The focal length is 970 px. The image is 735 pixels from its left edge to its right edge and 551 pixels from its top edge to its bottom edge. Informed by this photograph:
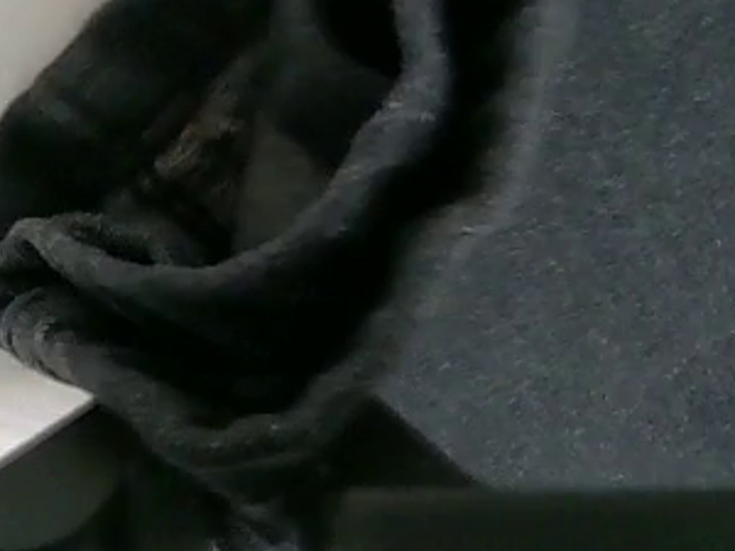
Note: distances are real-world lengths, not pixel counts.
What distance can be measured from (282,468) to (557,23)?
0.078m

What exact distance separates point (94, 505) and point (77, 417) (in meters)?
0.026

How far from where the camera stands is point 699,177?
164 millimetres

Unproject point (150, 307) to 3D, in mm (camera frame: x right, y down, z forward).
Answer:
(-25, 4, 110)

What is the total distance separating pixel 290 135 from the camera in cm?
12.6

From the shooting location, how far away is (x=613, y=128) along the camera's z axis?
0.502ft

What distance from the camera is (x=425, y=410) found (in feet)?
0.557

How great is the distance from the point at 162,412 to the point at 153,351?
1.4cm

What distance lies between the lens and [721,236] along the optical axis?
17.2 cm

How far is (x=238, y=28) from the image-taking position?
0.122 meters

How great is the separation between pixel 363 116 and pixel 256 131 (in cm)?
1.4

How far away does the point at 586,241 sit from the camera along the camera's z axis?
6.43 inches

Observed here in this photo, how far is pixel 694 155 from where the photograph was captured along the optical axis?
16.1 cm

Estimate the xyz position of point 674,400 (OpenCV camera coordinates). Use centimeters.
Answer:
(5.9, 2.4, 19.1)

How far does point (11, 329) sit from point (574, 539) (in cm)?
10.2

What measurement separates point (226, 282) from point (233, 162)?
0.023m

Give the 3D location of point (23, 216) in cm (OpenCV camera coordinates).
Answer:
(-4.5, -0.8, 12.4)

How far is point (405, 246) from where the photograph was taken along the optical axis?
122 mm
